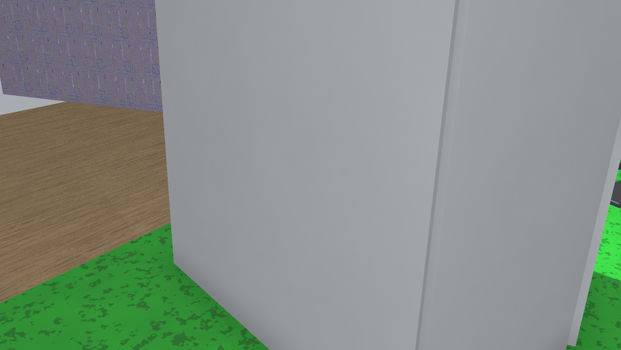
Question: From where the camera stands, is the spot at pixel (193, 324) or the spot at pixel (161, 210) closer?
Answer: The spot at pixel (193, 324)

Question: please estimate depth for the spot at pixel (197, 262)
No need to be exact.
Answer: Approx. 64 cm

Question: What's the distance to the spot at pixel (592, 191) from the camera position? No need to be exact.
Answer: Approx. 48 cm

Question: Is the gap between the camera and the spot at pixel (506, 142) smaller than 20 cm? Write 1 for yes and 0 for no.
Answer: 0

